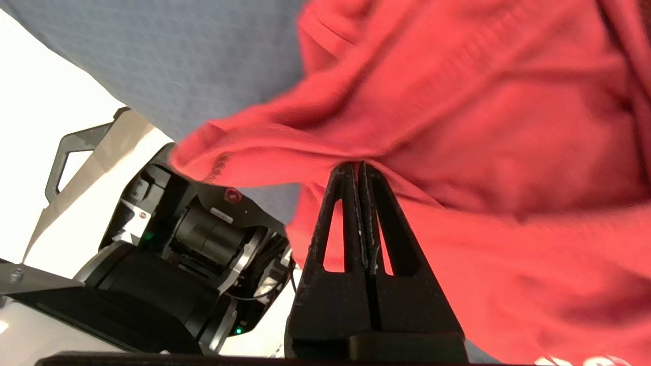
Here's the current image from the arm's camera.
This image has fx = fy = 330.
**Question:** Estimate depth: the point at (x=508, y=75). Measure in cm.
**Answer:** ~11.9 cm.

**Question:** Tell me how far it is between the point at (x=258, y=163) and the point at (x=541, y=343). Measure in cm.
**Answer:** ~15.8 cm.

**Question:** What distance separates the point at (x=227, y=313) from the point at (x=541, y=66) (cm)?
**Answer:** ~41.4 cm.

**Question:** What is the distance between the camera and the point at (x=227, y=313) (cm)?
**Answer:** ~41.2 cm.

